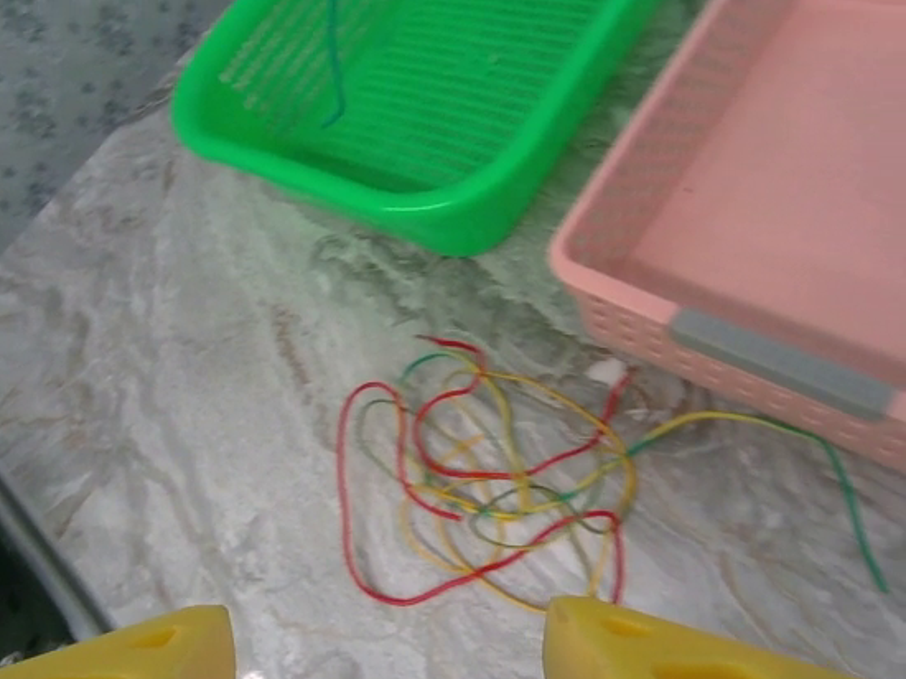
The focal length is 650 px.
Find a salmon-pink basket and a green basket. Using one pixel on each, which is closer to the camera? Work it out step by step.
Salmon-pink basket: pixel (728, 251), depth ≈ 35.1 cm
Green basket: pixel (468, 86), depth ≈ 46.5 cm
Compare the depths: 35.1 < 46.5
Closer: salmon-pink basket
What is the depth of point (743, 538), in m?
0.296
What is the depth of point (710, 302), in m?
0.343
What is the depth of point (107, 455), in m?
0.450
